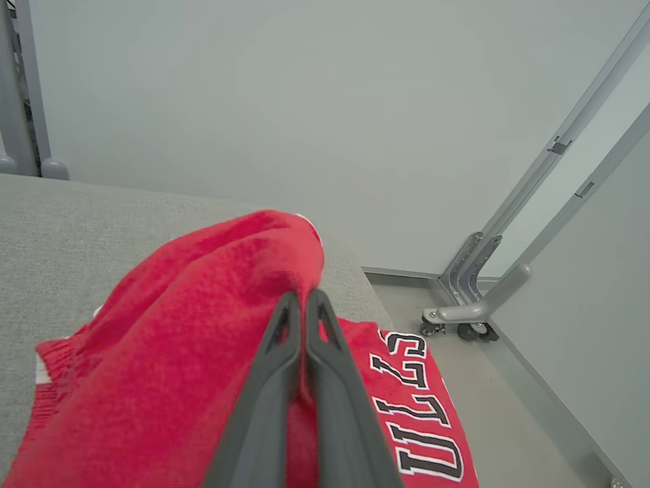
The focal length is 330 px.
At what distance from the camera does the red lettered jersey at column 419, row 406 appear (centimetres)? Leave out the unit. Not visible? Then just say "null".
21.6
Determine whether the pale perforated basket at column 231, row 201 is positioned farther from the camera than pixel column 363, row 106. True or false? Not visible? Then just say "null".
null
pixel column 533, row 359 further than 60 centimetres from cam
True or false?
True
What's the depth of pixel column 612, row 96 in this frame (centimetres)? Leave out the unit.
71.9
